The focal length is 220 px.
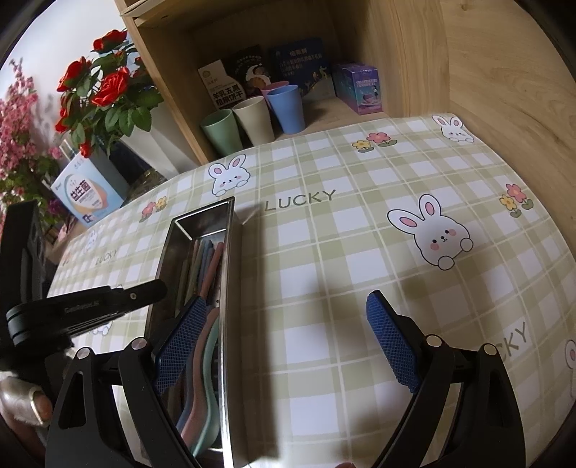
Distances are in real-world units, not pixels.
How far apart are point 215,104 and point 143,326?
1.764ft

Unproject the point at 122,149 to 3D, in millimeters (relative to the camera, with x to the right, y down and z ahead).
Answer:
(-524, -292, 538)

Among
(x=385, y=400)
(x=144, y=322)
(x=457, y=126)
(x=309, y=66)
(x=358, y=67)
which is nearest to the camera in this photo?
(x=385, y=400)

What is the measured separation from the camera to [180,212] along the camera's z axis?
0.35m

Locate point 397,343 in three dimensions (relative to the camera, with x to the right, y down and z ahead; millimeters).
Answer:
(47, 43, 76)

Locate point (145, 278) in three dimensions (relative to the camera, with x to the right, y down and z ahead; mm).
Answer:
(-203, 57, 277)

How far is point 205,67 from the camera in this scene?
407 mm

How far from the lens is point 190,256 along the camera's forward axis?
275 millimetres

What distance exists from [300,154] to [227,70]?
0.33 metres

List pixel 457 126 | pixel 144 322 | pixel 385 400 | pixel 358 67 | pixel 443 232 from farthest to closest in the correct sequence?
pixel 358 67
pixel 457 126
pixel 144 322
pixel 443 232
pixel 385 400

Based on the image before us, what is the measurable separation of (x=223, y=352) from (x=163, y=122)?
1.380ft

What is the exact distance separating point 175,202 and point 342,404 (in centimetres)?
39.8

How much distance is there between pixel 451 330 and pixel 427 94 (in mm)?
428

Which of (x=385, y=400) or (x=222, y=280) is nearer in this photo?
(x=385, y=400)

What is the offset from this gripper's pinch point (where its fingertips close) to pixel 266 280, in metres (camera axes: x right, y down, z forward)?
(-0.018, 0.005, 0.090)

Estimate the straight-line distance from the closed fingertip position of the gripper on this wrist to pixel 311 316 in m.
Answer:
0.07

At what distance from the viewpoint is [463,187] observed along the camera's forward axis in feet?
0.70

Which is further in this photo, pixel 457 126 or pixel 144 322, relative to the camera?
pixel 457 126

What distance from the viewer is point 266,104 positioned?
0.40 metres

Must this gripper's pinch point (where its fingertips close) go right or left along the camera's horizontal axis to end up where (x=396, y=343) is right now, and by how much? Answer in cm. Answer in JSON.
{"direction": "right", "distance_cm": 4.5}

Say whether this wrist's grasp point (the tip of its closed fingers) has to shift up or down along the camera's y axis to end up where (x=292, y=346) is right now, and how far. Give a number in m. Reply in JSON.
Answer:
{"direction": "down", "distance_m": 0.053}

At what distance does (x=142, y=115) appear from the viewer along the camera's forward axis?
0.26m

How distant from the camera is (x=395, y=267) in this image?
18.8cm

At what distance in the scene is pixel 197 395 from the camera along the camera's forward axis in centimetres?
14.2

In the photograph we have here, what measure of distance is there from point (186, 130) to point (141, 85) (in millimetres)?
140

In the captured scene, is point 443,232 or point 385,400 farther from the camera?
point 443,232

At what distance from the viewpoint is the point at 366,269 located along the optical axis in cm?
19.6
